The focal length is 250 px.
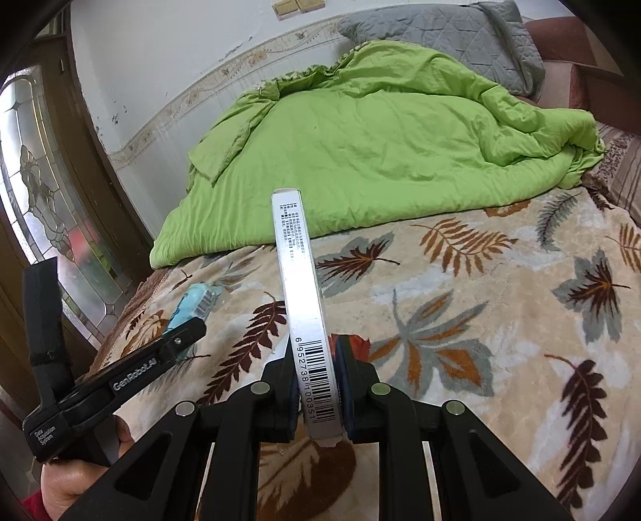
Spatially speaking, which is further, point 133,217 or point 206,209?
point 133,217

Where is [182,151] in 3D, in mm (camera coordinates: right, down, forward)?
(-566, -530, 829)

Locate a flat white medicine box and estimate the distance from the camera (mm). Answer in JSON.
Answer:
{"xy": [301, 289], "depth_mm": 99}

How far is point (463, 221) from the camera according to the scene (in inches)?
13.81

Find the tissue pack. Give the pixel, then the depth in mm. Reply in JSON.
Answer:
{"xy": [192, 307], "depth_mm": 198}

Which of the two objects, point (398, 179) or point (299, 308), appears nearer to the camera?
point (299, 308)

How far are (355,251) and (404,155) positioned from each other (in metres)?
0.244

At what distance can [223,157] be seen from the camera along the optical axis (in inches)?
20.90

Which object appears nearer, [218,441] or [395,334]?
[218,441]

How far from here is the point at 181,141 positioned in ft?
2.631

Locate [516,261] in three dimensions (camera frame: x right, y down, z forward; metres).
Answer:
(0.242, -0.018, 0.225)

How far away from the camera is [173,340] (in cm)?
15.8

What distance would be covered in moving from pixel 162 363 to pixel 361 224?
0.392m

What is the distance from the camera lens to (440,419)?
0.066 meters

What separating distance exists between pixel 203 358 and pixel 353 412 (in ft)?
0.959

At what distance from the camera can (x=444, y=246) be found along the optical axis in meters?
0.323

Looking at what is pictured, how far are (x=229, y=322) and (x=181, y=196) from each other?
2.976 ft

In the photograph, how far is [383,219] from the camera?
0.422m

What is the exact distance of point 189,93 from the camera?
667mm

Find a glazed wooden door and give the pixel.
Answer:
(44, 192)
